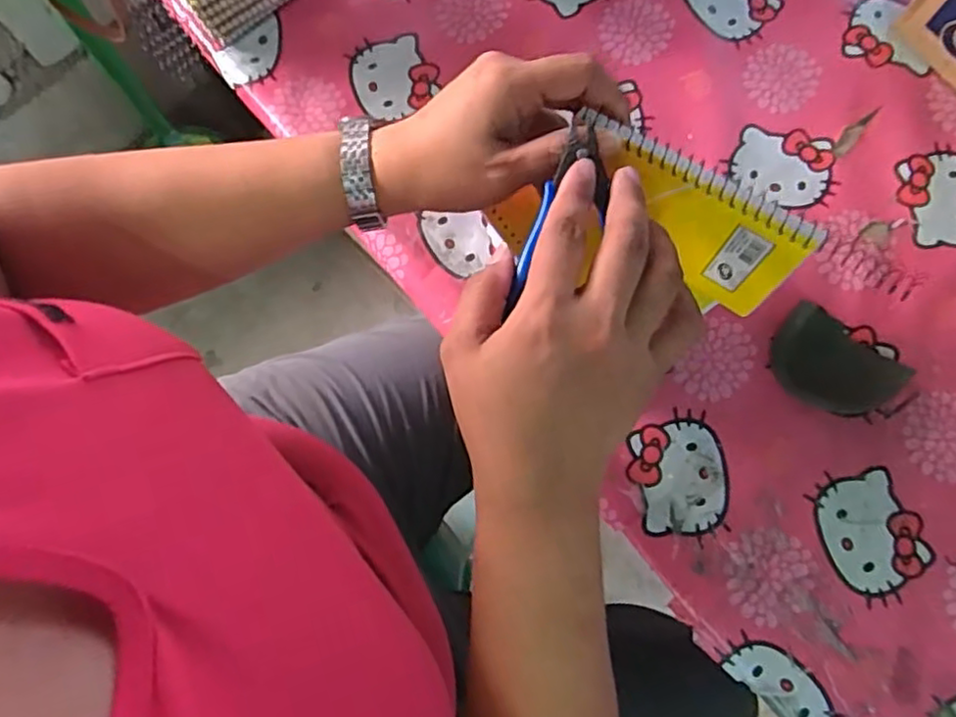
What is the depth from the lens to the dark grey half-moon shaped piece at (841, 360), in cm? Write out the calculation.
Edge pixels: (781, 323), (895, 399)
True size across the line of sight ≈ 10.1 cm
Size in the image = √((895 − 781)² + (399 − 323)²) = 137 px
Focal length ≈ 670 px
Distance = focal length × true size ÷ size in the image = 670 × 10.1 ÷ 137 = 49.4 cm
